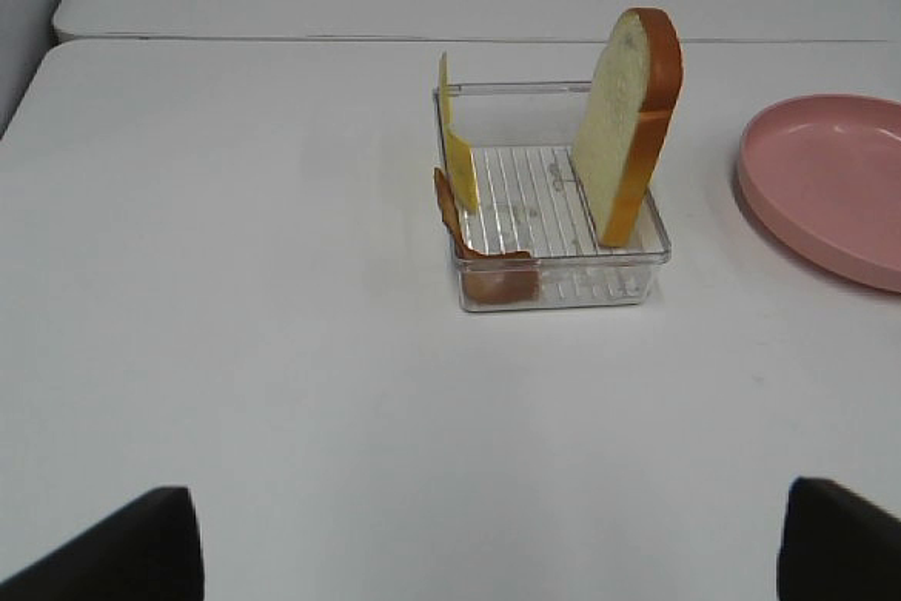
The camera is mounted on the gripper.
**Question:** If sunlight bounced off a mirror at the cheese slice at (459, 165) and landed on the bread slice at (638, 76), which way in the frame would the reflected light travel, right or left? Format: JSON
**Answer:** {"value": "right"}

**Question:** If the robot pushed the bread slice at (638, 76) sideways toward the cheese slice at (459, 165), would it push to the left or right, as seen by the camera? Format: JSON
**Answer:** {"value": "left"}

